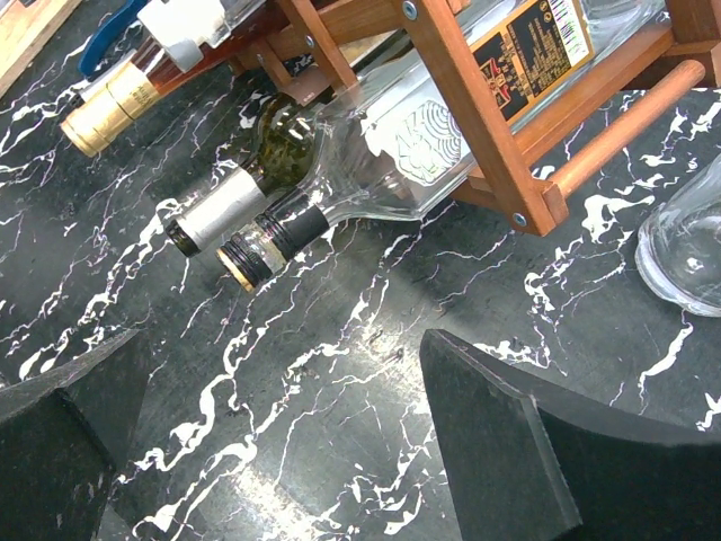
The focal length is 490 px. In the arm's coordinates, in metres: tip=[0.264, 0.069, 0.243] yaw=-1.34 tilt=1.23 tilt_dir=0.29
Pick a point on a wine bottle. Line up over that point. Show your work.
Wine bottle: at (394, 160)
Where the gripper would land: (339, 405)
Gap right in the image ≈ 0.043 m
Gap up in the image ≈ 0.096 m
Image right, in the arm's axes = (cos(yaw), sin(yaw)) = (cos(-1.34), sin(-1.34)) = (0.229, -0.973)
Image up, in the arm's axes = (-sin(yaw), cos(yaw)) = (0.973, 0.229)
Move = gap right × image right + gap up × image up = 0.043 × (0.229, -0.973) + 0.096 × (0.973, 0.229) = (0.103, -0.020) m
Target = tip + move = (0.264, 0.069) + (0.103, -0.020) = (0.367, 0.049) m
Distance to move = √(0.103² + (-0.020)²) = 0.105 m
Lined up to begin with (within 0.02 m)? 0.105 ≥ 0.02, so no
